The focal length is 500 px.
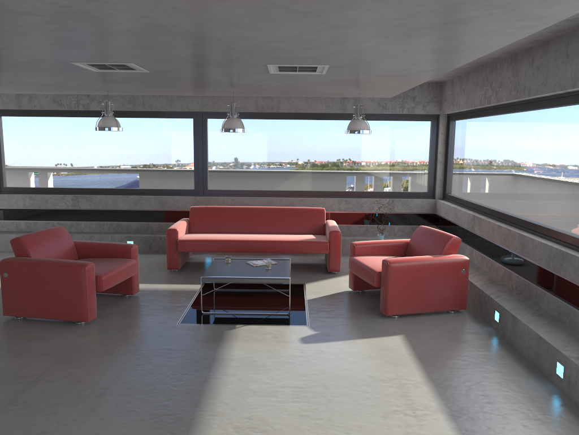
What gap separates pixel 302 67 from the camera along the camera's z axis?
4824 millimetres

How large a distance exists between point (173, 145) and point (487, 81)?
207 inches

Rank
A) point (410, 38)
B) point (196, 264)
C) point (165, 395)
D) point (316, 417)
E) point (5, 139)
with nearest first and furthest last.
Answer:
point (410, 38) < point (316, 417) < point (165, 395) < point (196, 264) < point (5, 139)

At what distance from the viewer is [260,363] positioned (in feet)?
14.6

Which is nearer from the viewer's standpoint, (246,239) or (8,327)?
(8,327)

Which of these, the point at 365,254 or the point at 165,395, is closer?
the point at 165,395

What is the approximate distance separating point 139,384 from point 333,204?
5543 mm

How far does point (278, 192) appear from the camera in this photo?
905 cm

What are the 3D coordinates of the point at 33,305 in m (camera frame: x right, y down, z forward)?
(-2.74, 0.94, 5.37)

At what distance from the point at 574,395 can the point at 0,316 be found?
5.66 metres

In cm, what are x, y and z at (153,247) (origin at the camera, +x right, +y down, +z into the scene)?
(-238, 53, 879)

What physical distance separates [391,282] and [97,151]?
605cm

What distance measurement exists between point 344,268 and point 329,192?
1736mm

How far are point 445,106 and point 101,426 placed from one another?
7168 millimetres

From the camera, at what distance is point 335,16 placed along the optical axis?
9.16ft

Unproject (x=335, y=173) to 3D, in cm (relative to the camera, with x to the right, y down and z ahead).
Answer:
(83, -79, 904)

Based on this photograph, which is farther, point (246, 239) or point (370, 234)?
point (370, 234)

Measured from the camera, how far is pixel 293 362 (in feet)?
14.8

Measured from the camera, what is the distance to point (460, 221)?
7.65 m

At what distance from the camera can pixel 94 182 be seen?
9.09 m

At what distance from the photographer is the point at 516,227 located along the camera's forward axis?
19.7 feet

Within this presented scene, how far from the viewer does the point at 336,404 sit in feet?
12.4

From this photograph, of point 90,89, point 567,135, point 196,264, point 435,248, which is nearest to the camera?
point 567,135
